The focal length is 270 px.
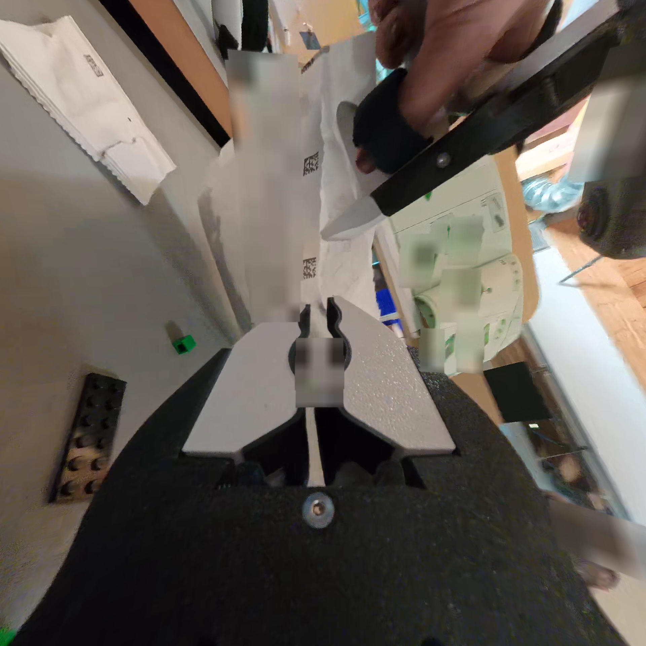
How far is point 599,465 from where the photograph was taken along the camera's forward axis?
9.767 ft

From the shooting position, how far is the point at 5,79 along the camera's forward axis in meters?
0.129

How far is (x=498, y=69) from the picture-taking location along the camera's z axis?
113 mm

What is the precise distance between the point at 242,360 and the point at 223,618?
60 millimetres

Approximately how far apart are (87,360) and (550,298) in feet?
14.393

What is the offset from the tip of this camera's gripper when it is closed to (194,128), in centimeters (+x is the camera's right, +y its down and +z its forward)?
(-14.2, -20.7, 15.8)

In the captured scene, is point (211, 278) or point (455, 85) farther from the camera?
point (211, 278)

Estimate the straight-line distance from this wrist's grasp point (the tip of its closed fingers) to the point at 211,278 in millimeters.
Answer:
136

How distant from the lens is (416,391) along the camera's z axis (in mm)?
78

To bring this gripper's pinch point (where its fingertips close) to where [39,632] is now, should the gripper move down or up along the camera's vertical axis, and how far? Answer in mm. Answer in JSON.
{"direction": "down", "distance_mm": 55}

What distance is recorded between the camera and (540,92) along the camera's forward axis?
0.094 metres

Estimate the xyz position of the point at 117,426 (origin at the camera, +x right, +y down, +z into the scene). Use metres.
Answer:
(-0.094, 0.047, 0.124)

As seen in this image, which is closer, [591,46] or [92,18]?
[591,46]

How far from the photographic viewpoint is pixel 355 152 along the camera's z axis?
0.143 m

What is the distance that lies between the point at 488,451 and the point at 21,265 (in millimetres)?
177

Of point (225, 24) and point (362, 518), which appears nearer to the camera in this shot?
point (362, 518)

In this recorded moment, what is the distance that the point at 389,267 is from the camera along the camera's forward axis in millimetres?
389

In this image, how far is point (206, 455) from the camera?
6.3 cm

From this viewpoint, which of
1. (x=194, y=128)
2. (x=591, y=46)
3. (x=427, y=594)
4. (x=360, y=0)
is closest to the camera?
(x=427, y=594)

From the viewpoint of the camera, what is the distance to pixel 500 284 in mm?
394

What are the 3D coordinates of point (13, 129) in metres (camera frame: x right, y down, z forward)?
(-0.143, -0.090, 0.125)

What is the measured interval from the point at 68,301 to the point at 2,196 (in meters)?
0.047

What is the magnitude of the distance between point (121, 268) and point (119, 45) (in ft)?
0.702

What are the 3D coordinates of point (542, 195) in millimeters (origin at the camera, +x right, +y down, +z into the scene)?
(2172, -1258, 2685)

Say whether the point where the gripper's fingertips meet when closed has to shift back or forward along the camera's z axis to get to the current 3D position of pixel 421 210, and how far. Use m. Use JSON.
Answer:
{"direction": "forward", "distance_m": 0.237}

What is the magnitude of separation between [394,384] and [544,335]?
13.862 ft

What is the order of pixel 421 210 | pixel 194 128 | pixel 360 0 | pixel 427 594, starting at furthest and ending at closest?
pixel 360 0 → pixel 421 210 → pixel 194 128 → pixel 427 594
